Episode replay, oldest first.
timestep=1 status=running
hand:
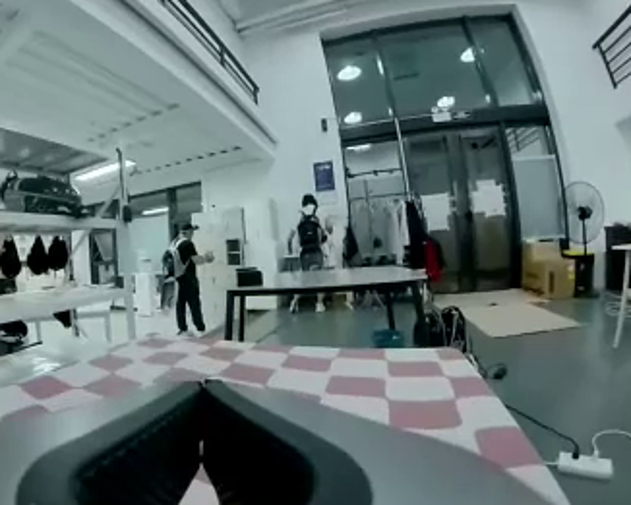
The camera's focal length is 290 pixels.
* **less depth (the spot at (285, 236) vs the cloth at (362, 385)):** cloth at (362, 385)
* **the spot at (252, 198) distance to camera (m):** 4.74
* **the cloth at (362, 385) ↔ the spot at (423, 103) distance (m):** 5.27
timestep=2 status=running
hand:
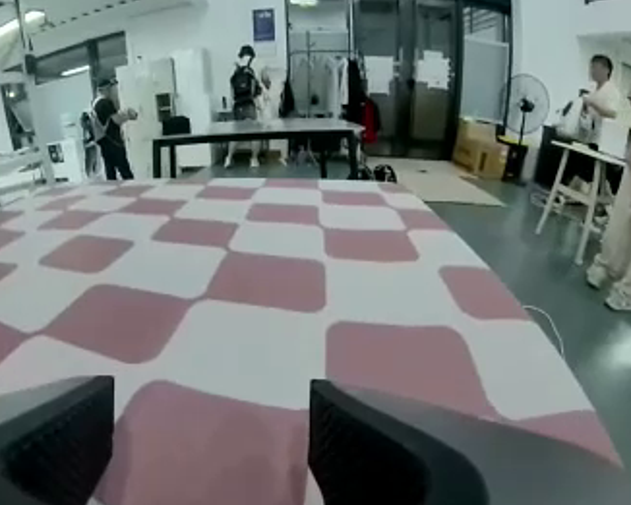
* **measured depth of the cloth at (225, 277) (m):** 0.22
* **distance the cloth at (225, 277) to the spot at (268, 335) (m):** 0.07
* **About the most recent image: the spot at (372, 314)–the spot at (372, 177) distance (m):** 2.03
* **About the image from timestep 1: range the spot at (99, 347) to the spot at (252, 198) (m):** 3.61
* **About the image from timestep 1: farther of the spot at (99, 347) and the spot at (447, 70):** spot at (447, 70)
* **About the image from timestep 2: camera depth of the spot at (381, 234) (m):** 0.31
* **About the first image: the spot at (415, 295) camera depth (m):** 1.71
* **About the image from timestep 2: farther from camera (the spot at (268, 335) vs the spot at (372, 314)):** spot at (372, 314)
